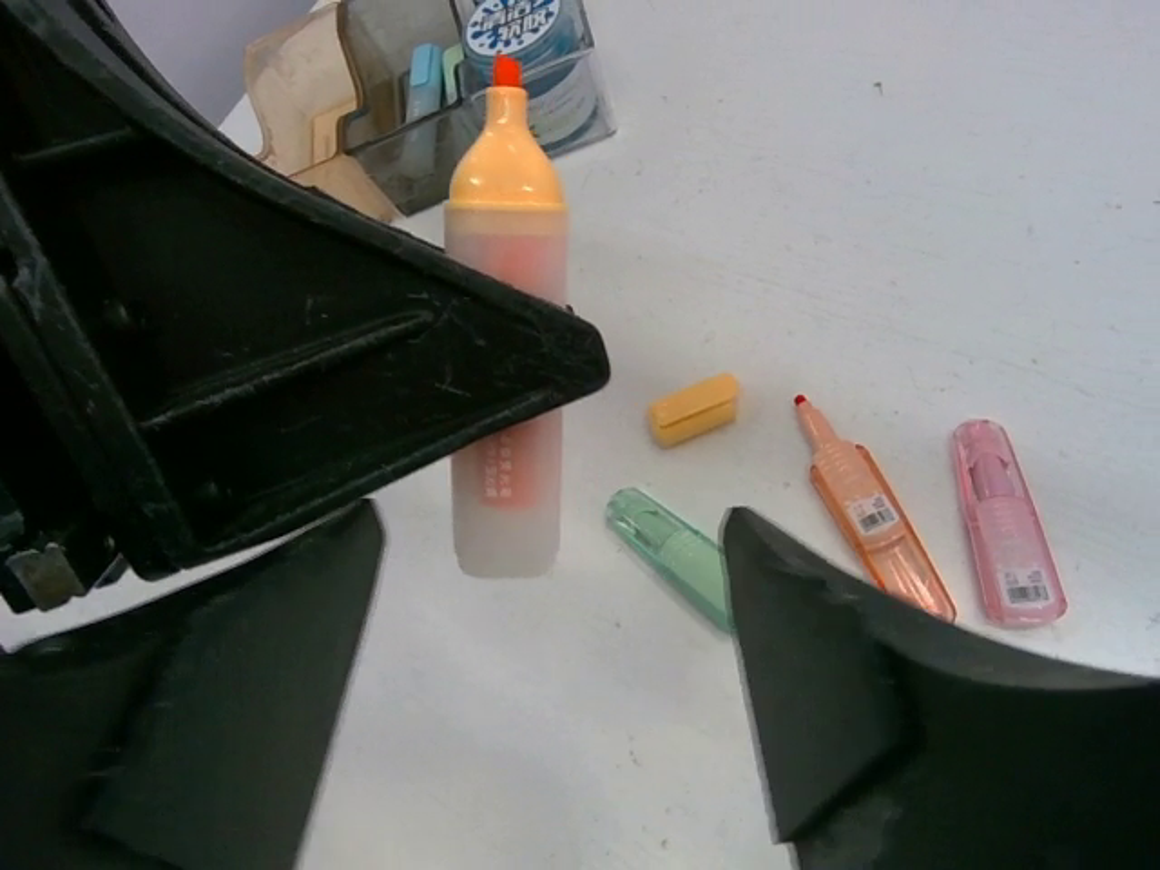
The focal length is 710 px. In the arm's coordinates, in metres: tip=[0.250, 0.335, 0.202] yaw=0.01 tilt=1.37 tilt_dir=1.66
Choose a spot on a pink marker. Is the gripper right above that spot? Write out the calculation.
Pink marker: pixel (1017, 571)
Going straight down, the gripper lands at: (550, 524)
Offset right in the image ≈ 0.123 m
Offset up in the image ≈ 0.028 m (measured parallel to the ground, though from here the point appears below the landing spot)
Image right, in the arm's axes = (cos(yaw), sin(yaw)) = (cos(0.01), sin(0.01)) = (1.000, 0.010)
Image up, in the arm's axes = (-sin(yaw), cos(yaw)) = (-0.010, 1.000)
Move = offset right × image right + offset up × image up = 0.123 × (1.000, 0.010) + 0.028 × (-0.010, 1.000) = (0.123, 0.029) m
Goal = tip + move = (0.250, 0.335) + (0.123, 0.029) = (0.373, 0.364) m
Distance to move = √(0.123² + 0.029²) = 0.126 m
Lined up (within 0.02 m)? 0.126 ≥ 0.02, so no
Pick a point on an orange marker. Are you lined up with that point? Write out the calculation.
Orange marker: pixel (847, 479)
Going straight down, the gripper lands at: (550, 524)
Offset right in the image ≈ 0.068 m
Offset up in the image ≈ 0.072 m
Image right, in the arm's axes = (cos(yaw), sin(yaw)) = (cos(0.01), sin(0.01)) = (1.000, 0.010)
Image up, in the arm's axes = (-sin(yaw), cos(yaw)) = (-0.010, 1.000)
Move = offset right × image right + offset up × image up = 0.068 × (1.000, 0.010) + 0.072 × (-0.010, 1.000) = (0.067, 0.073) m
Goal = tip + move = (0.250, 0.335) + (0.067, 0.073) = (0.317, 0.408) m
Distance to move = √(0.067² + 0.073²) = 0.099 m
Lined up (within 0.02 m)? 0.099 ≥ 0.02, so no
